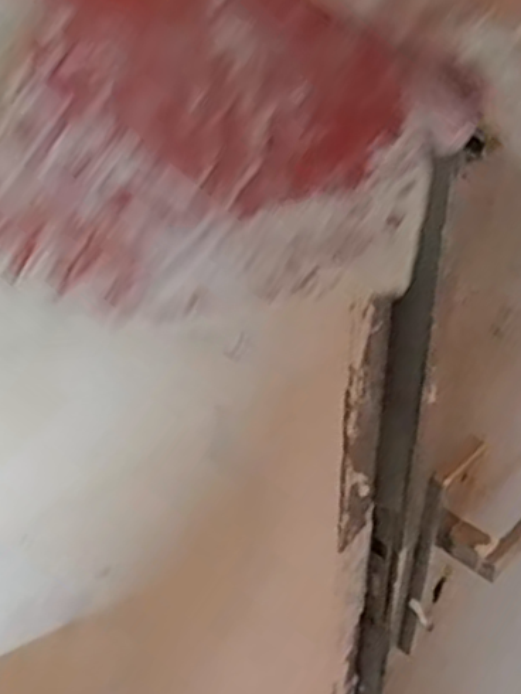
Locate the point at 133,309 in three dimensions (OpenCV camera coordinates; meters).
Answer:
(-0.034, -0.010, 0.252)

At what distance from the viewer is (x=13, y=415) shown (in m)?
0.309

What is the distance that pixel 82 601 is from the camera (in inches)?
15.50

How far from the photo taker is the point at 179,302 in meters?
0.256

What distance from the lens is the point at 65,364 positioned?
1.015 feet

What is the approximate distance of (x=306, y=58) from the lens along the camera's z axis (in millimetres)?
231

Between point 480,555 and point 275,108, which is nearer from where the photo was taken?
point 275,108

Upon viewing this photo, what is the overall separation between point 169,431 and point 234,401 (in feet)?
0.127

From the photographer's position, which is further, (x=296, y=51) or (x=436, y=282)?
(x=436, y=282)

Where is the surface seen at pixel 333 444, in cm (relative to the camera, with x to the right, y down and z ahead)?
(4.1, 5.4, 51.6)

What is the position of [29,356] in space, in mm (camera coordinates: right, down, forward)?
(-73, 3, 296)

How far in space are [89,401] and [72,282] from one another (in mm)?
96

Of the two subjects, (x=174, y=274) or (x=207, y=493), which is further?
(x=207, y=493)

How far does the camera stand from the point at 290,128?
0.242 m

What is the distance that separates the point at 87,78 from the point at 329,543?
1.350ft

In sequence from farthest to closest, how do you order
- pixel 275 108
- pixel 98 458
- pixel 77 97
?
pixel 98 458 > pixel 275 108 > pixel 77 97

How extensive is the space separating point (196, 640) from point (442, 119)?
33.8cm

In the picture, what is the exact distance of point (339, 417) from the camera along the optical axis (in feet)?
1.649

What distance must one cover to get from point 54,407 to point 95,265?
0.302 feet

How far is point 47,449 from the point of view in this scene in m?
0.332

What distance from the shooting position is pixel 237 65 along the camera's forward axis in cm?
22.7

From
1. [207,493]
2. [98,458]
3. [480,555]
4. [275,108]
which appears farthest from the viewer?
[480,555]

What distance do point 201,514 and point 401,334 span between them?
0.146 meters
